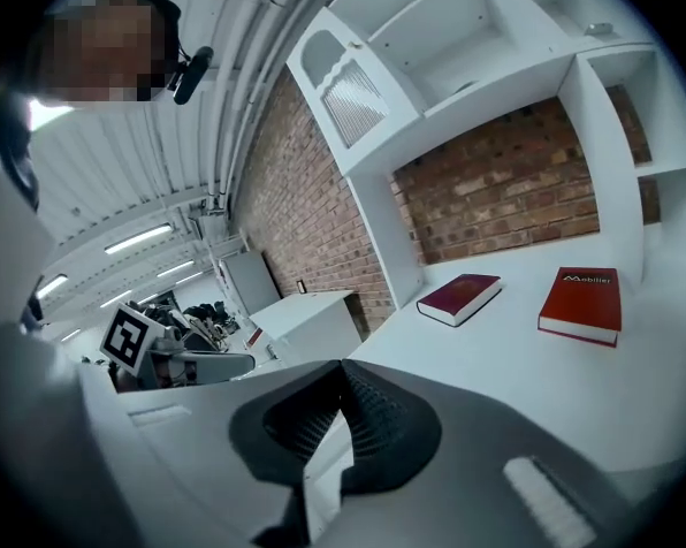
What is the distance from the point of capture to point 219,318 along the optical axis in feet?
13.382

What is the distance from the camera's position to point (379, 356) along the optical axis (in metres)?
0.415

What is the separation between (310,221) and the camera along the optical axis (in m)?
1.294

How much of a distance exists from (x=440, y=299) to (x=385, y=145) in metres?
0.463

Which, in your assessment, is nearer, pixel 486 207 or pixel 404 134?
pixel 404 134

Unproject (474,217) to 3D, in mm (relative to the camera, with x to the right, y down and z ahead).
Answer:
(500, -217, 552)

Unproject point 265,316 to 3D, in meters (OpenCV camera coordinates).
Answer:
(-0.721, 0.390, 1.507)

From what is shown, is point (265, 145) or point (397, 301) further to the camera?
point (265, 145)

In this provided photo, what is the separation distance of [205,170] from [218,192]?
38.7 centimetres

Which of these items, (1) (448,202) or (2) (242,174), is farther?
(2) (242,174)

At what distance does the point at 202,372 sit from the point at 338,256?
3.621 feet

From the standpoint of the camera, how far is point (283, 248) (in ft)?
5.942

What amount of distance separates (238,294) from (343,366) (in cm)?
231.7

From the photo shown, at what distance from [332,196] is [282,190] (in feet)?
2.110

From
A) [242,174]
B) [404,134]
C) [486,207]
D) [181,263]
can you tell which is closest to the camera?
[404,134]

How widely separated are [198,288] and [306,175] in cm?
500.2

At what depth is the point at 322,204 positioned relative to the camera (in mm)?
1124

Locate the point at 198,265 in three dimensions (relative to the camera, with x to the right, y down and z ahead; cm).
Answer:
(-410.5, -25.5, 409.4)

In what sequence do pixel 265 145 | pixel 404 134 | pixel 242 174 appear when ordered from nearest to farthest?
1. pixel 404 134
2. pixel 265 145
3. pixel 242 174

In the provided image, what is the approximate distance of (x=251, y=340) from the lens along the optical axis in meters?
1.591

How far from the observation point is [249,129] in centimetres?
137.5

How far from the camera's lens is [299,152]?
1071 mm

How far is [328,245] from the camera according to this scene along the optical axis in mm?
1250
